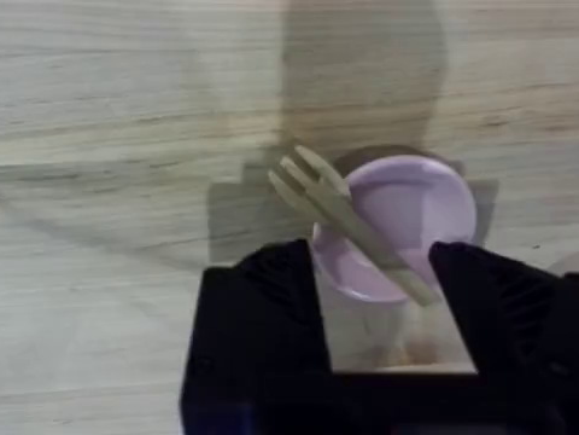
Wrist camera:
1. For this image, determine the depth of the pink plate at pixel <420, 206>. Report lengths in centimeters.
21.6 cm
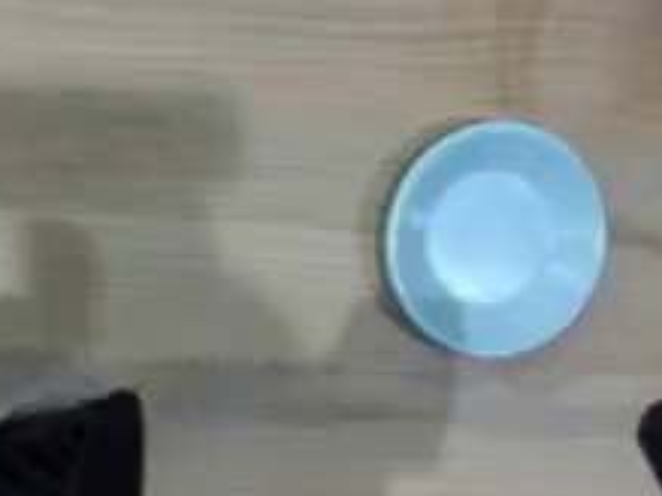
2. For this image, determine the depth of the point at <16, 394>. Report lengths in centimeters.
34.2 cm
